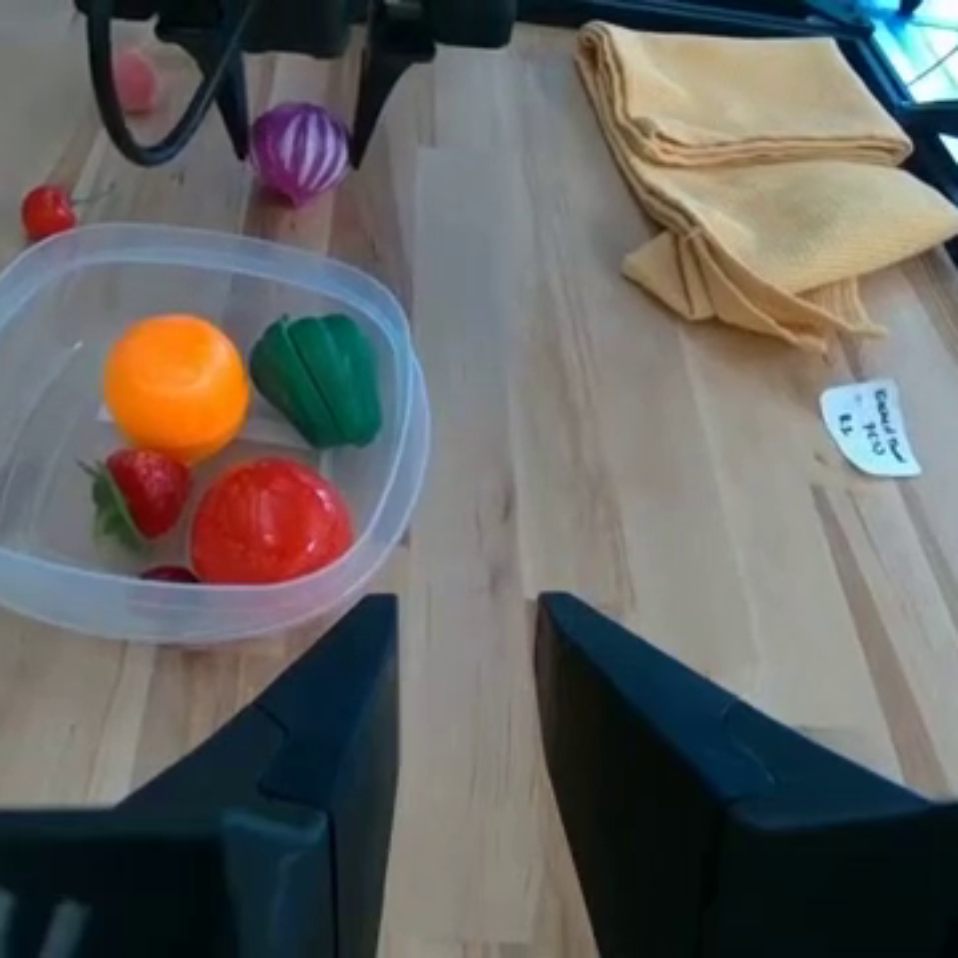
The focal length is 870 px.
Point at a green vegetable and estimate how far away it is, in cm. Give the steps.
Position in the image: (312, 357)
Edges: (310, 319), (317, 446)
Span in pixels = sqrt((317 - 310)**2 + (446 - 319)**2) = 127 px
Physical span ~ 4.9 cm
Depth = focal length * physical span / span in pixels = 870 * 4.9 / 127 = 33.6 cm
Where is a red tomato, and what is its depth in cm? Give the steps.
Position in the image: (270, 522)
Edges: (192, 521), (349, 521)
Span in pixels = 349 - 192 = 157 px
Physical span ~ 5.2 cm
Depth = focal length * physical span / span in pixels = 870 * 5.2 / 157 = 28.8 cm
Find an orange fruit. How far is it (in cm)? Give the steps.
Position in the image: (176, 389)
Edges: (106, 361), (245, 407)
Span in pixels = sqrt((245 - 106)**2 + (407 - 361)**2) = 146 px
Physical span ~ 5.1 cm
Depth = focal length * physical span / span in pixels = 870 * 5.1 / 146 = 30.4 cm
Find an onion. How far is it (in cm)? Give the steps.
Position in the image: (302, 142)
Edges: (280, 108), (321, 191)
Span in pixels = sqrt((321 - 280)**2 + (191 - 108)**2) = 93 px
Physical span ~ 4.4 cm
Depth = focal length * physical span / span in pixels = 870 * 4.4 / 93 = 41.2 cm
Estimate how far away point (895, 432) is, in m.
0.41
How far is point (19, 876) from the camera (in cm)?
3.5
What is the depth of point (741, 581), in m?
0.35
